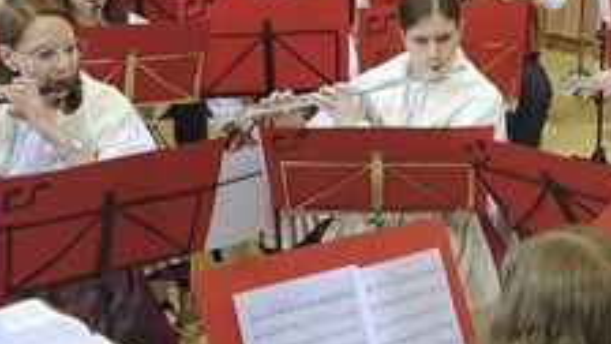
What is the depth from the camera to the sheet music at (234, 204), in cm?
335.4
